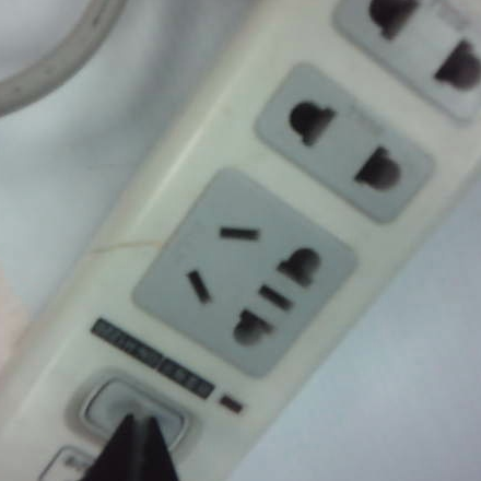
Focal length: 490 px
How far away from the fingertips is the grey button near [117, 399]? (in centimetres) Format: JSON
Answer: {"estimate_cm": 1.3}
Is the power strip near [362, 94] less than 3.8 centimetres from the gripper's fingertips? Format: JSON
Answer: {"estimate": false}
